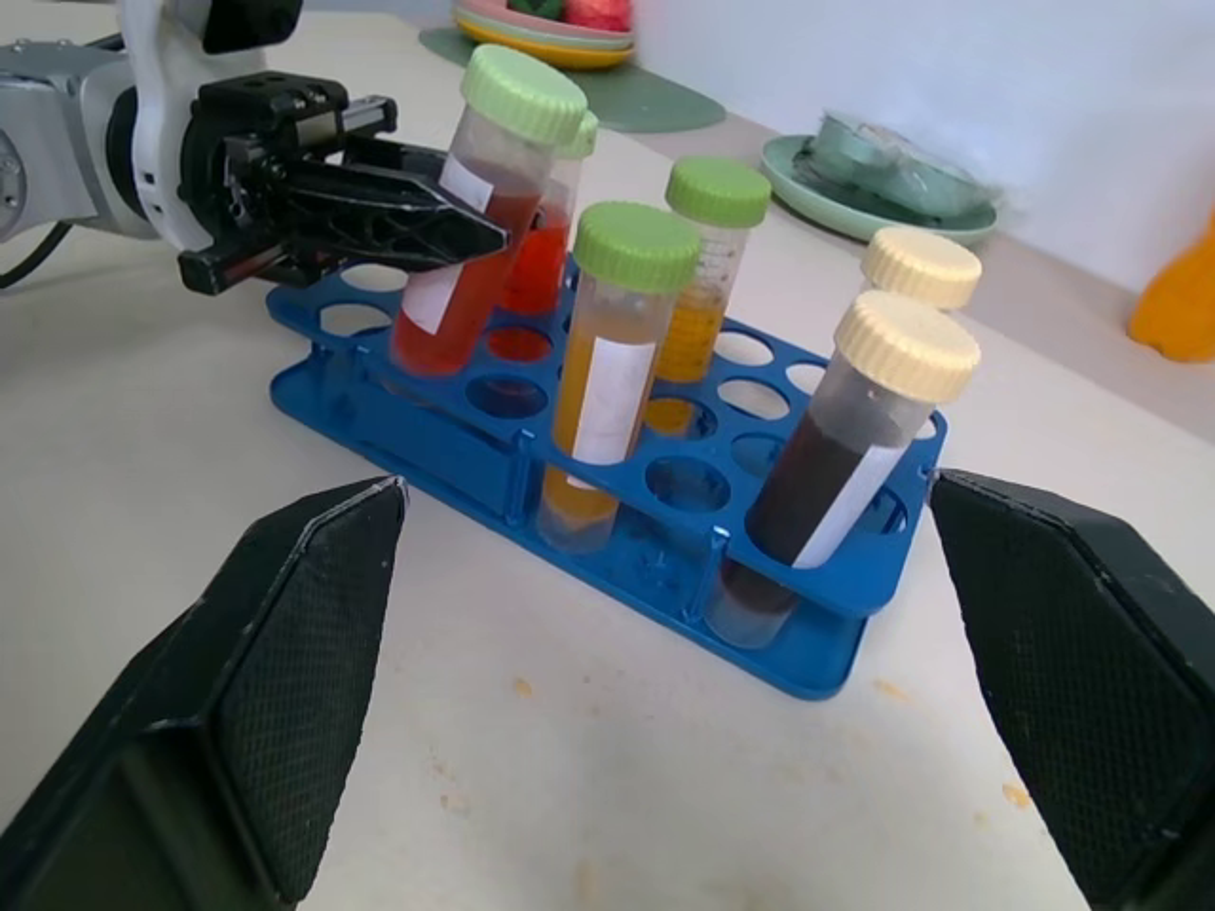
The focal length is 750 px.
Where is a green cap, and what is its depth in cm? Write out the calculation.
Location: (638, 247)
Edges: (578, 232), (696, 262)
Apparent size = sqrt((696 - 578)^2 + (262 - 232)^2) = 122 px
True size ≈ 3.3 cm
Depth = focal length * true size / apparent size = 750 * 3.3 / 122 = 20.3 cm
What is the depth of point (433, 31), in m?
0.807
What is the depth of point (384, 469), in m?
0.288
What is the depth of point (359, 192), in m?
0.223
